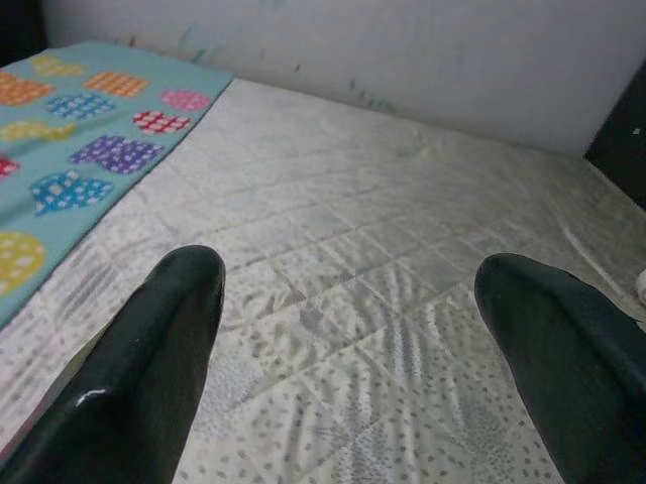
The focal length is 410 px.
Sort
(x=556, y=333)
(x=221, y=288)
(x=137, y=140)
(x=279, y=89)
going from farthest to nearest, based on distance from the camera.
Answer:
(x=279, y=89) > (x=137, y=140) > (x=221, y=288) > (x=556, y=333)

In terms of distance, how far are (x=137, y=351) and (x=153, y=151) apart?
58.2 cm

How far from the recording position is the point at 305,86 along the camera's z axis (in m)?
0.932

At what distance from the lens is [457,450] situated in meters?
0.320

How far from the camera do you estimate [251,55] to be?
90.1cm

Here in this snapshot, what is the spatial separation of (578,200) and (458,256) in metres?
0.403

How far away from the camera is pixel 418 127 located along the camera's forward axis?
89.6cm

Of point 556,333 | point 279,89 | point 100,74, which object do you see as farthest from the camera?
point 279,89

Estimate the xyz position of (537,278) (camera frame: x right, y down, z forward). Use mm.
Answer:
(41, 7, 82)

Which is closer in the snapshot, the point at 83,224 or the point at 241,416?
the point at 241,416

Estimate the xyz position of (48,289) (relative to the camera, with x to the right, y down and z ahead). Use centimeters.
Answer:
(-24.7, 4.2, 35.8)

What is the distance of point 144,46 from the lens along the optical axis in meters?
0.901

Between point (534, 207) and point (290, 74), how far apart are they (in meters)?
0.582

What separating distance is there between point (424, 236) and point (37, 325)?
44.1cm

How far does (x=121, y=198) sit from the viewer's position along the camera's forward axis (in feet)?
1.594

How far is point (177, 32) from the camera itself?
0.883 metres

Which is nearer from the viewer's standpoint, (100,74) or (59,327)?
(59,327)

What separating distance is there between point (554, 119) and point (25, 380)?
105.1 centimetres

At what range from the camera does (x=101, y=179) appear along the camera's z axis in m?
0.497

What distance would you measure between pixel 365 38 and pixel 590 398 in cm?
93.0

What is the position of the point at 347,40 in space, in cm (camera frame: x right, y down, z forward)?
(3.7, -43.1, 87.5)

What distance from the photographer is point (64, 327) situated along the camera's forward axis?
0.332m
